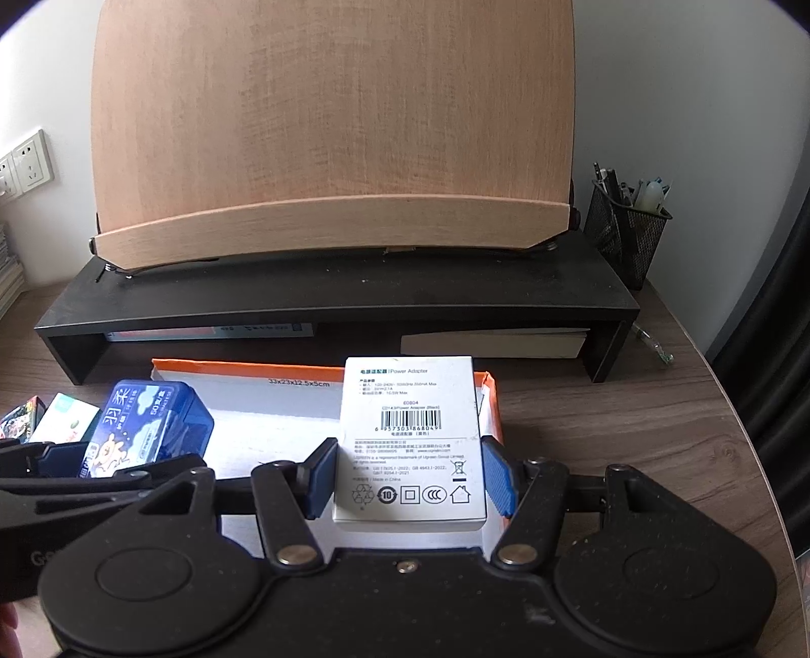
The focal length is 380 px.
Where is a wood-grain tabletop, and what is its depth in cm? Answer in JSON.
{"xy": [633, 430], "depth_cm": 24.0}
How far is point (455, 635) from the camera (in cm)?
4.0
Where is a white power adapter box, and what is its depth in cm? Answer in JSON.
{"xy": [413, 441], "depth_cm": 13.3}
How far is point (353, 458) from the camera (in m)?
0.130
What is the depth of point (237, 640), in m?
0.036
